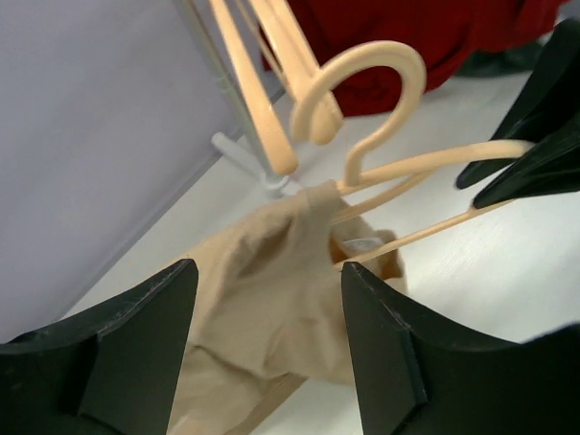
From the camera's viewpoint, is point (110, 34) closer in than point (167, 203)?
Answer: Yes.
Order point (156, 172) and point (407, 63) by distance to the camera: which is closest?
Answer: Point (407, 63).
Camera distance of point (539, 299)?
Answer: 20.5 inches.
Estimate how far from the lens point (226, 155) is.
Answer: 30.6 inches.
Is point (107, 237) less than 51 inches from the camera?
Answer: Yes.
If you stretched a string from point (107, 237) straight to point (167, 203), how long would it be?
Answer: 5.3 inches.
